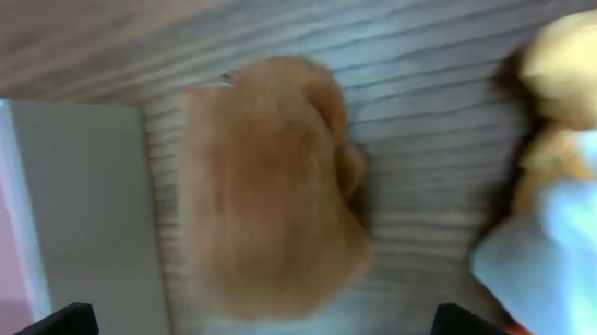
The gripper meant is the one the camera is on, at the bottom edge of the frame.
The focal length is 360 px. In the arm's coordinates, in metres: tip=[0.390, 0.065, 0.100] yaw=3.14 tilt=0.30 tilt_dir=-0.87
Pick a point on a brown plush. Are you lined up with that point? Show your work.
Brown plush: pixel (277, 240)
Where the gripper would land: (275, 278)
Gap right in the image ~ 0.001 m
Gap up in the image ~ 0.014 m
Image right, in the arm's axes = (cos(yaw), sin(yaw)) = (cos(3.14), sin(3.14)) = (-1.000, 0.002)
Image up, in the arm's axes = (-sin(yaw), cos(yaw)) = (-0.002, -1.000)
Move = gap right * image right + gap up * image up = 0.001 * (-1.000, 0.002) + 0.014 * (-0.002, -1.000) = (-0.001, -0.014) m
Goal = tip + move = (0.390, 0.065) + (-0.001, -0.014) = (0.389, 0.051) m
Length of the move = sqrt((-0.001)**2 + (-0.014)**2) = 0.014 m
Lined up (within 0.02 m)? 0.014 < 0.02, so yes
